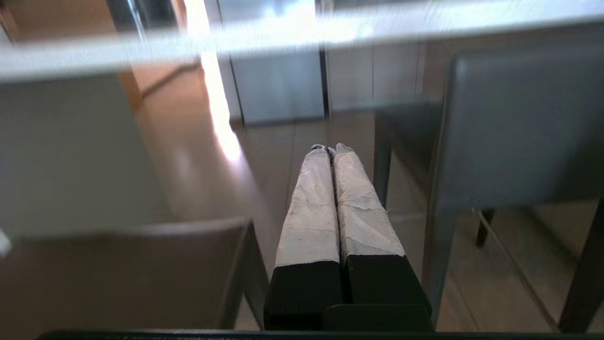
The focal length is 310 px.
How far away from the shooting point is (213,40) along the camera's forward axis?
1.468ft

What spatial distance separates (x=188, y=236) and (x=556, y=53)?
0.57m

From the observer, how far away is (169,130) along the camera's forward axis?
2490 millimetres

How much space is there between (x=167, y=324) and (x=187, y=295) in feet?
0.13

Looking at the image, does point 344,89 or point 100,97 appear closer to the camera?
point 100,97

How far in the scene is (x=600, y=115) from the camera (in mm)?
432

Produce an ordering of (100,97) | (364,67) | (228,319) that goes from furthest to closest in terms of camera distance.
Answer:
(364,67)
(100,97)
(228,319)

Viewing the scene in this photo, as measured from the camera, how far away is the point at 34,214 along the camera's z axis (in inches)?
29.11

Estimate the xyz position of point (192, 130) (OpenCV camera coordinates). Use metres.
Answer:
(-0.877, -0.337, 2.443)

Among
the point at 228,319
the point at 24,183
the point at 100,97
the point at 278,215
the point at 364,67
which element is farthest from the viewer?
the point at 364,67

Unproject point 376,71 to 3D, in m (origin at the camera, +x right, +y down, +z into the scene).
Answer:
(0.553, -0.756, 2.282)

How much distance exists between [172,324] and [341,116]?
7.186ft

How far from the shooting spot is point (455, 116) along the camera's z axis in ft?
1.43

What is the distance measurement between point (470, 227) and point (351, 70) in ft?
4.89

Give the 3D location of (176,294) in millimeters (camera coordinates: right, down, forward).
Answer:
(-158, 153, 380)

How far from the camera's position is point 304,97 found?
2286 mm

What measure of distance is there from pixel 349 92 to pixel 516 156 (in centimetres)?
200.5

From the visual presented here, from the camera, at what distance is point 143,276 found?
1.344ft

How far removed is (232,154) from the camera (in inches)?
79.46

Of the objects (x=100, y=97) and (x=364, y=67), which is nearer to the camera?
(x=100, y=97)

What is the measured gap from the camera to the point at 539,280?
38.97 inches

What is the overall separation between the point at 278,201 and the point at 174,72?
10.613 feet

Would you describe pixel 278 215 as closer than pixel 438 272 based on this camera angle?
No
